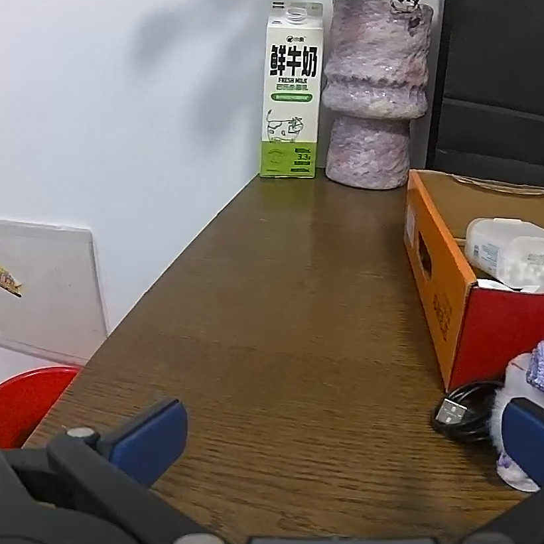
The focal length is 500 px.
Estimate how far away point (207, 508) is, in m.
0.198
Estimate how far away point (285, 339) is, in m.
0.321
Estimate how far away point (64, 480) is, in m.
0.078
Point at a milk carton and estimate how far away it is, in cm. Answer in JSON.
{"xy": [296, 26], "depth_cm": 56.1}
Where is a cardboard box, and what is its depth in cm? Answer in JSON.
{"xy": [480, 328], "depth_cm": 25.4}
